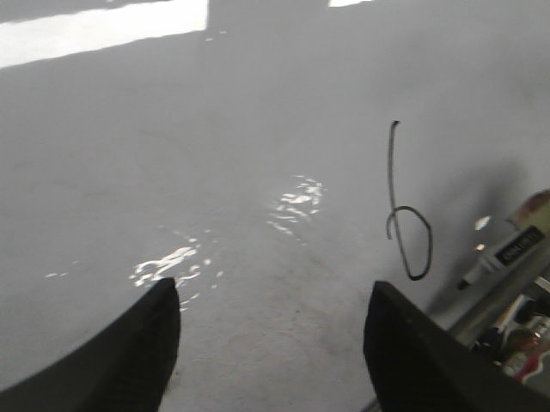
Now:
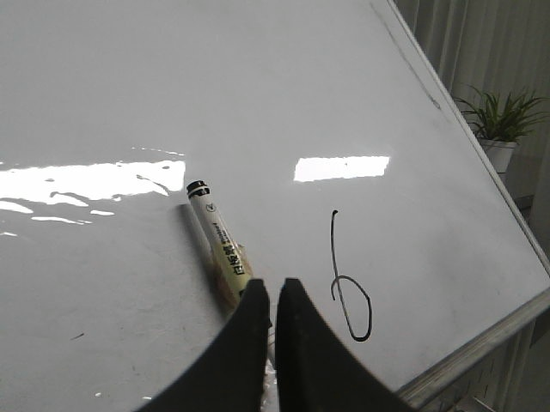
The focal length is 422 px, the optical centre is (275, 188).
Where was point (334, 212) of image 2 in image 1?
[395, 123]
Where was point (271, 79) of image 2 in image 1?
out of view
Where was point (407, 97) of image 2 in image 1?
out of view
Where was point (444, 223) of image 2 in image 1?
[526, 108]
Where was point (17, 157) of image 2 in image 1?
out of view
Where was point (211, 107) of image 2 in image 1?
out of view
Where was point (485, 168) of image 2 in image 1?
out of view
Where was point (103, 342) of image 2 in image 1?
hidden
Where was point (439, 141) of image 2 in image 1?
out of view
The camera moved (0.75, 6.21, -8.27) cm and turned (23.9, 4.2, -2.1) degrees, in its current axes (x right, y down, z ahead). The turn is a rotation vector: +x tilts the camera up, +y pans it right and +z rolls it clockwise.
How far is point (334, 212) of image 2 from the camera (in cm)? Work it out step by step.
In image 1: (395, 123)
Lens distortion: small
With the camera's turn undone = (395, 123) rotated by (-23.9, -4.2, 2.1) degrees = (363, 306)
Disparity in y = 306 - 212 = 94 px
Pixels from centre = 306 - 188 = 118 px
Depth = (focal length * move down - pixels from centre * move ahead) / disparity = (422 * 6.21 - 118 * (-8.27)) / 94 = (2620.62 - (-975.86)) / 94 = 3596.48 / 94 = 38.3 cm
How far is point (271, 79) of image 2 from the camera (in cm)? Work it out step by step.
In image 1: out of view, so can't triangulate
Estimated depth ~ 42.7 cm
